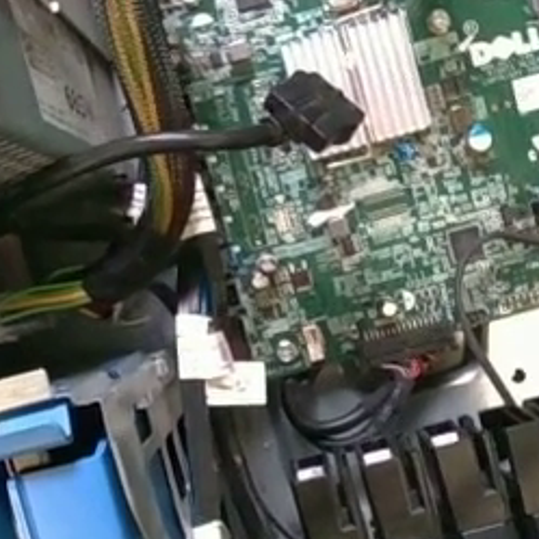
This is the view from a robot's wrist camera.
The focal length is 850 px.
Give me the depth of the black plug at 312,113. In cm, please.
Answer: 23.8 centimeters
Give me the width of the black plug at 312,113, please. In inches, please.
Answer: 1.0 inches
